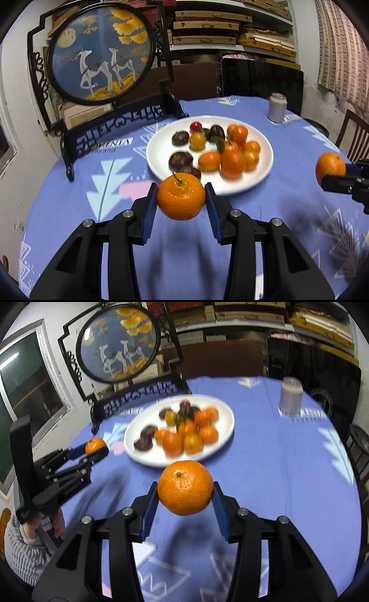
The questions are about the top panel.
Out of the white plate located at (161, 148) and the stemmed orange tangerine located at (181, 200), the one further from the camera is the white plate.
The real-world width of the stemmed orange tangerine located at (181, 200) is close to 38 mm.
